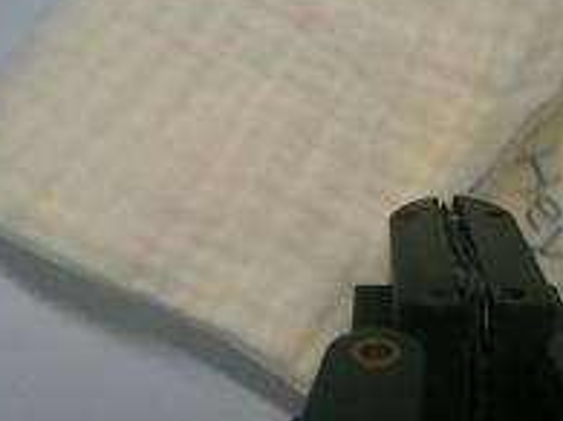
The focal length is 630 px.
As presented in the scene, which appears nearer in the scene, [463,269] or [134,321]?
[463,269]

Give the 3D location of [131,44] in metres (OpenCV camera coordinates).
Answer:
(-0.038, -0.044, 0.173)

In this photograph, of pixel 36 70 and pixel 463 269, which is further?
pixel 36 70

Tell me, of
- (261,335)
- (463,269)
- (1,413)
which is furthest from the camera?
(1,413)

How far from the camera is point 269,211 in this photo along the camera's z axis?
0.134m

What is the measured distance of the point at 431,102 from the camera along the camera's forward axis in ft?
0.469

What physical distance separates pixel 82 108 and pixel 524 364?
0.127m

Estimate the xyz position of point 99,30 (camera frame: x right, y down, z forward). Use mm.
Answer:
(-47, -48, 178)

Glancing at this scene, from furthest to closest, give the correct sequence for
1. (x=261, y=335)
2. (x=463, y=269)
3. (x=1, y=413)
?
(x=1, y=413)
(x=261, y=335)
(x=463, y=269)

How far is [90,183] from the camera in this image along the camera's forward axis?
14.7 centimetres

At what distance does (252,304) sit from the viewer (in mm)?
120

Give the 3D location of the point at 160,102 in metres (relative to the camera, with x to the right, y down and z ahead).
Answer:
(-0.029, -0.027, 0.161)

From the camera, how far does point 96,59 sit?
0.174 meters

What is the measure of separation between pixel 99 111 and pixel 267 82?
1.61 inches

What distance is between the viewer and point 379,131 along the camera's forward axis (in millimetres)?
141

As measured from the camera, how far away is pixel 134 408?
0.464 ft

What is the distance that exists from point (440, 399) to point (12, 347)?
11.2 cm

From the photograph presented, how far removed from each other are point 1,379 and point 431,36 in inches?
5.08

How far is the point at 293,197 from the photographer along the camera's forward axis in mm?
135

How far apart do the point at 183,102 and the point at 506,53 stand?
7.9 cm

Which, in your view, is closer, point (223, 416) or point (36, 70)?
point (223, 416)

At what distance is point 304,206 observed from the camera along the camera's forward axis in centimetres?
13.3
